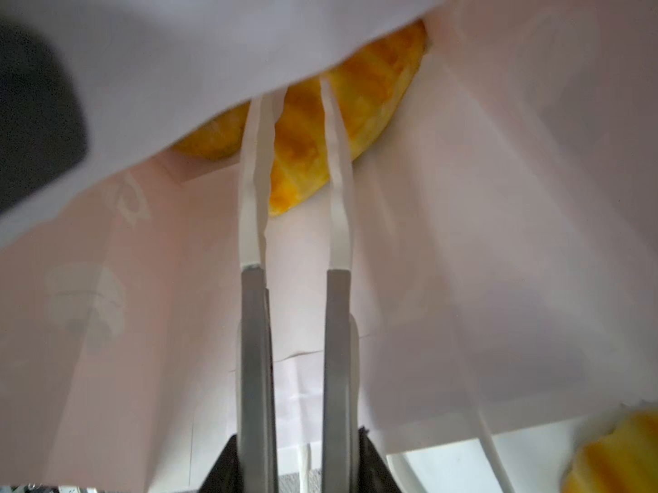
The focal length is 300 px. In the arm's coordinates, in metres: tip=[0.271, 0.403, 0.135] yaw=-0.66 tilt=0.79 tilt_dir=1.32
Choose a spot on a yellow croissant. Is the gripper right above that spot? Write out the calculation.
Yellow croissant: pixel (655, 474)
Spot straight below the gripper: (297, 448)
Gap right in the image ≈ 0.122 m
Gap up in the image ≈ -0.019 m
Image right, in the arm's axes = (cos(yaw), sin(yaw)) = (cos(-0.66), sin(-0.66)) = (0.790, -0.613)
Image up, in the arm's axes = (-sin(yaw), cos(yaw)) = (0.613, 0.790)
Move = gap right * image right + gap up * image up = 0.122 * (0.790, -0.613) + (-0.019) * (0.613, 0.790) = (0.085, -0.090) m
New position = tip + move = (0.271, 0.403) + (0.085, -0.090) = (0.356, 0.313) m
Distance to move = sqrt(0.085^2 + (-0.090)^2) = 0.124 m
Lined up (within 0.02 m)? 0.124 >= 0.02, so no
